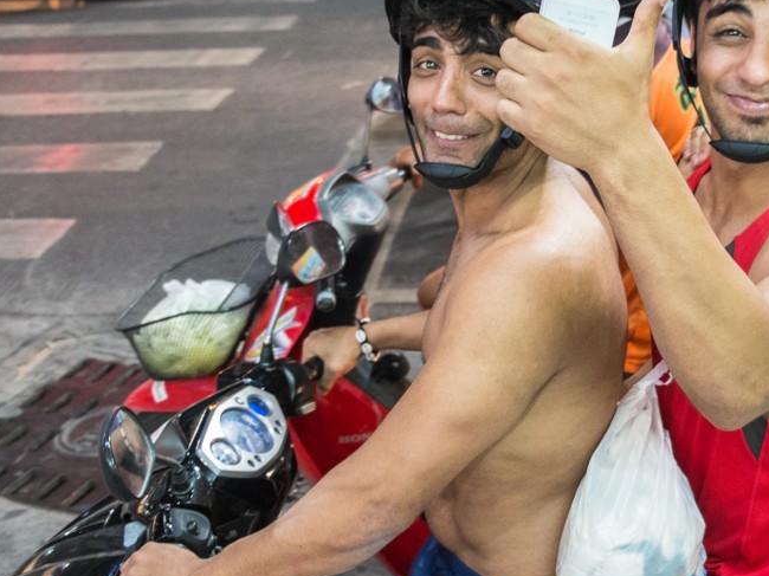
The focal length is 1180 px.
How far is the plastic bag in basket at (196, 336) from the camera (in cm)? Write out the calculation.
Opposite edges: (125, 331), (245, 330)
Actual span ≈ 30.2 cm
Span in pixels = sqrt((245 - 125)^2 + (331 - 330)^2) = 120 px
Distance from the camera = focal length * actual span / span in pixels = 1180 * 30.2 / 120 = 297.0 cm
